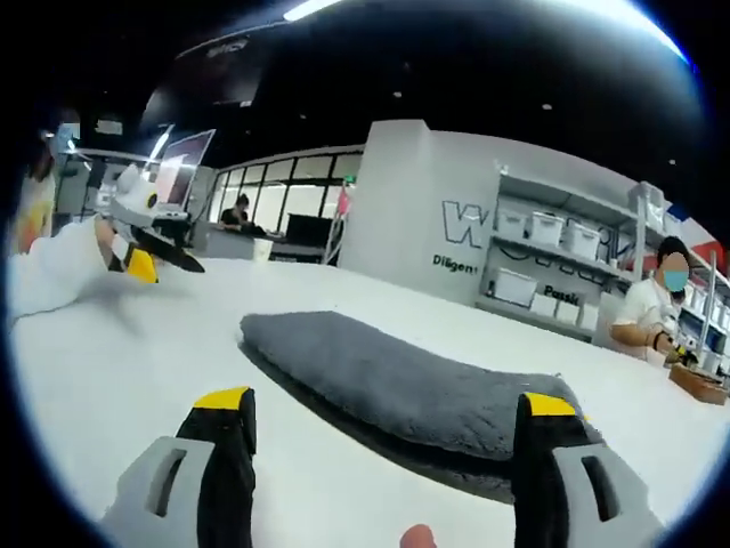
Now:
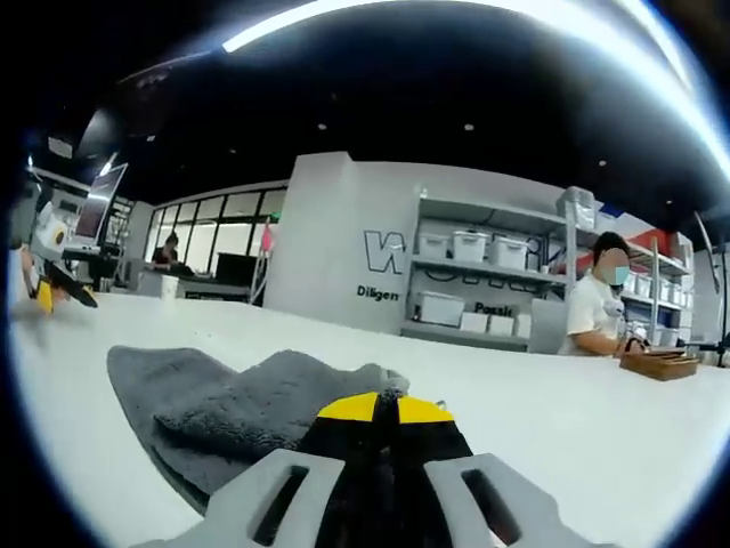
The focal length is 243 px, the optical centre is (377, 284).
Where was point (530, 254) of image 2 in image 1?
[601, 244]
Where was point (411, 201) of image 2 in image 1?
[491, 176]
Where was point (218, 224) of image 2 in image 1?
[288, 186]
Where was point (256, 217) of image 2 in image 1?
[328, 180]
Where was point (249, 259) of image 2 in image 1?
[322, 221]
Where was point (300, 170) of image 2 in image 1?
[376, 136]
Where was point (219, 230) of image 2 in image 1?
[289, 191]
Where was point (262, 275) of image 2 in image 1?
[338, 238]
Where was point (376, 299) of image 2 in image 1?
[451, 270]
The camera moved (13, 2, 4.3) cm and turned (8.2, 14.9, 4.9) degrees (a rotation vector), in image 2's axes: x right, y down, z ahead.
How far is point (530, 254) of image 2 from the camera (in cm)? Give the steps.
In image 1: (601, 244)
Lens distortion: too large to triangulate
Depth by eye ≈ 234.3 cm
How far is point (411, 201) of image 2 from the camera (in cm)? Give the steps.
In image 1: (491, 176)
Lens distortion: too large to triangulate
Depth by eye ≈ 268.8 cm
